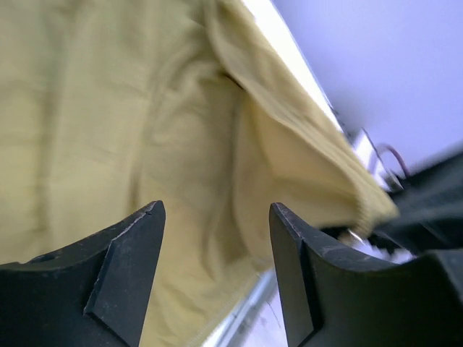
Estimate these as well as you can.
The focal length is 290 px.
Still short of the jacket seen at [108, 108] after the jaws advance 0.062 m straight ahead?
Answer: Yes
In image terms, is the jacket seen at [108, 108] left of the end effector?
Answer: Yes
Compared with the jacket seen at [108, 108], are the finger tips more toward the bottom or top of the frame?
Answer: Bottom
